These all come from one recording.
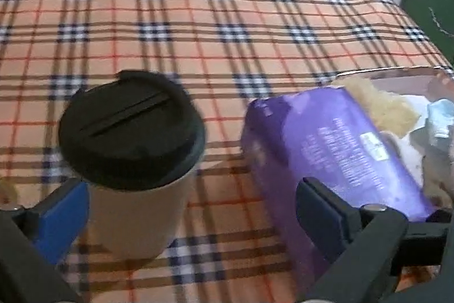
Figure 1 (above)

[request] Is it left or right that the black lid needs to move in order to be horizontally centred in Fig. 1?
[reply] Right.
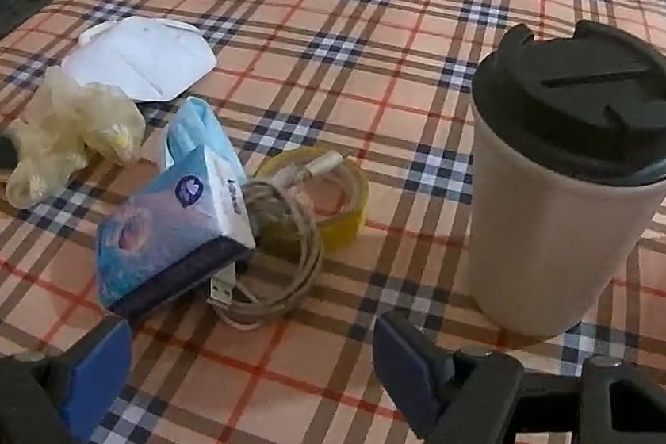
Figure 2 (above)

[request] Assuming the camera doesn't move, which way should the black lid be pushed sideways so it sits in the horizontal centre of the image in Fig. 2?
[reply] Left.
